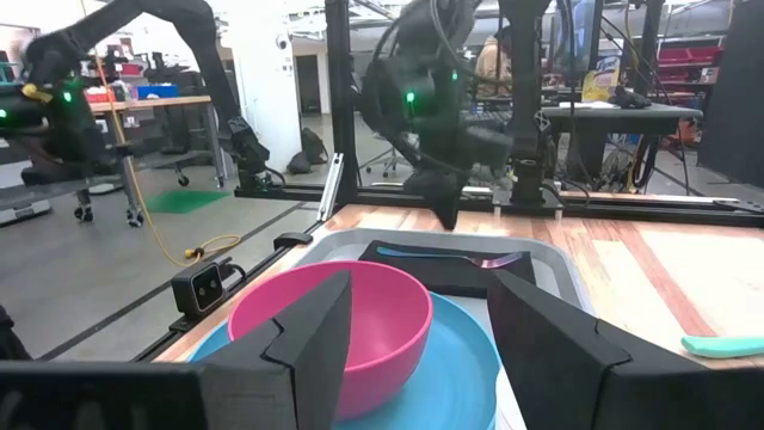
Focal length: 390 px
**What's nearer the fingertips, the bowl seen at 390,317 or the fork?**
The bowl

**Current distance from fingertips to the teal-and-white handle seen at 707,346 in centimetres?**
Around 39 cm

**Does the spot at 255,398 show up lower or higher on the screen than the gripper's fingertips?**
Lower

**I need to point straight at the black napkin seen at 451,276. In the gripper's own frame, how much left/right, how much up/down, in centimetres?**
8 cm to the right, 19 cm down

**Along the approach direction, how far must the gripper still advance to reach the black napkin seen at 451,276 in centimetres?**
Around 34 cm

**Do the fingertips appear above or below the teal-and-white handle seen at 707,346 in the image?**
Above

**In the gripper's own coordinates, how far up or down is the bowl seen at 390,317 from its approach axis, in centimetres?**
15 cm down

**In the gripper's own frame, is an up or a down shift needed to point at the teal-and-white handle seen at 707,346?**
Down

